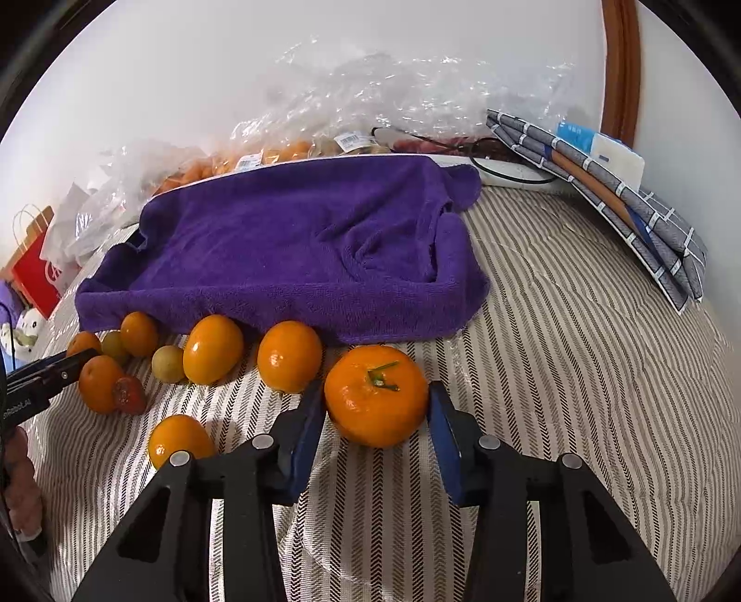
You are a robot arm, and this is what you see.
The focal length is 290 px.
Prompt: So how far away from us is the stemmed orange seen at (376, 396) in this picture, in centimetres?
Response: 10.2 centimetres from the camera.

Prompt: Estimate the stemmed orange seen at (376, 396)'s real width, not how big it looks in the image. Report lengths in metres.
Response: I'd put it at 0.040 metres.

